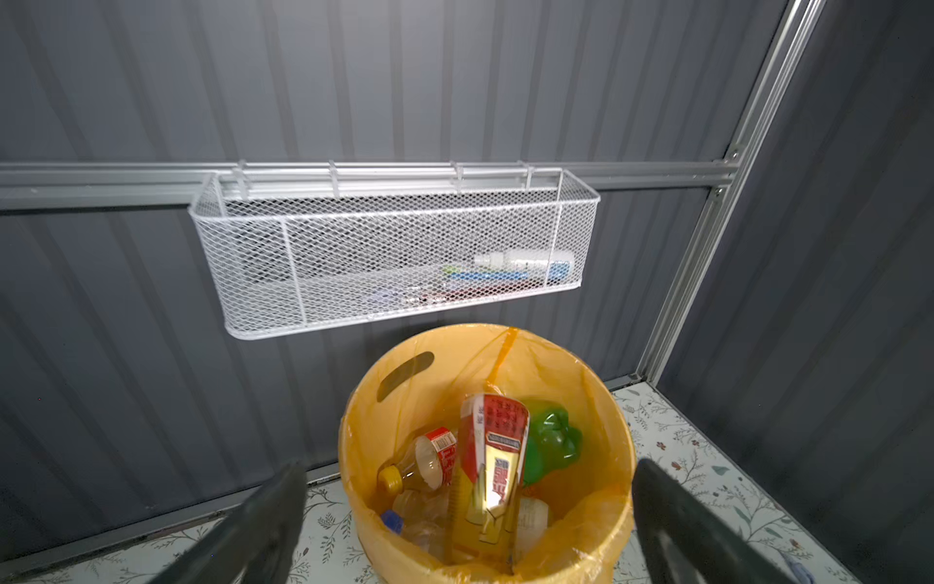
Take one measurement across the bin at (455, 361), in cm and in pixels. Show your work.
Physical size: about 24.7 cm
Edges: (338, 454), (634, 452)
Size in the image = sqrt((634 - 338)^2 + (454 - 452)^2) = 296 px
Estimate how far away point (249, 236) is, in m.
0.257
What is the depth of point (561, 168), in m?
0.460
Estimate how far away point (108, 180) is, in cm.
29.2
